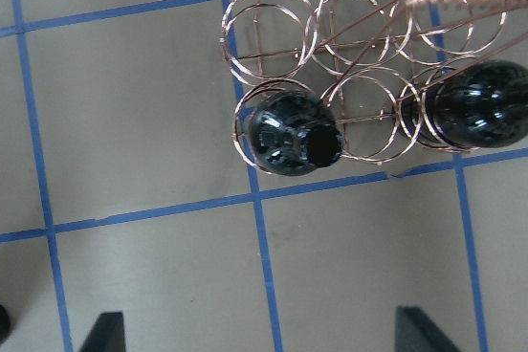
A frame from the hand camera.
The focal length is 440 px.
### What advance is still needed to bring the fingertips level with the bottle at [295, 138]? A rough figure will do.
13 cm

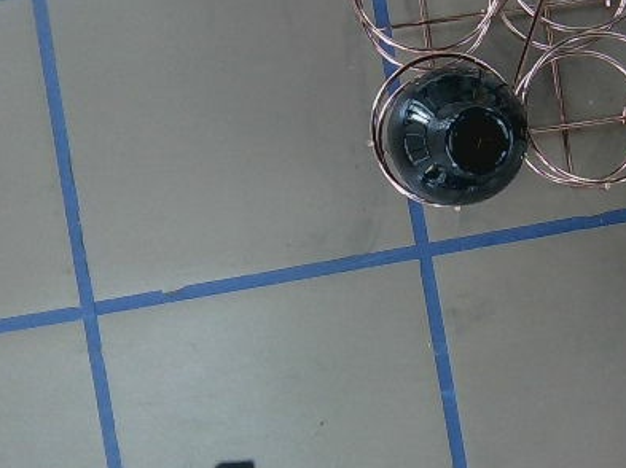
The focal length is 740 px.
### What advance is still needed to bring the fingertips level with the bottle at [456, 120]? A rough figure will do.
12 cm

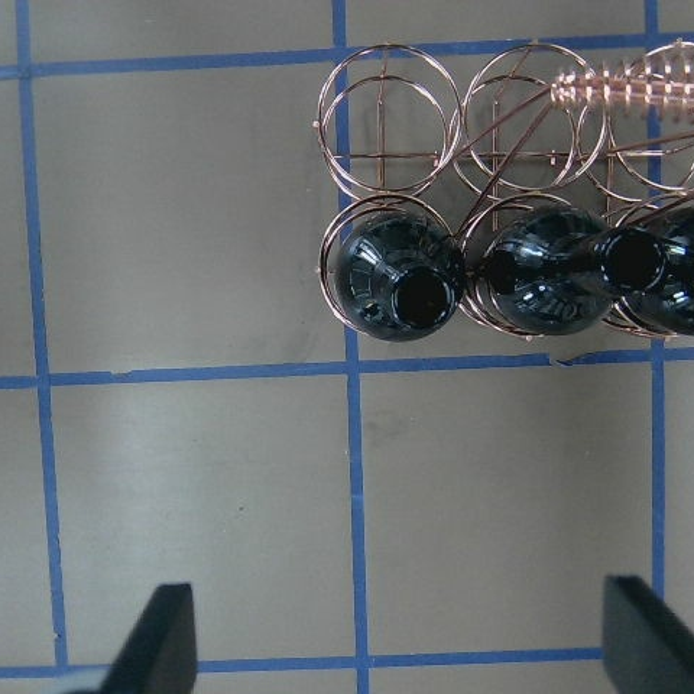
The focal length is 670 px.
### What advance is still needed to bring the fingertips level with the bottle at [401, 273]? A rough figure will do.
12 cm

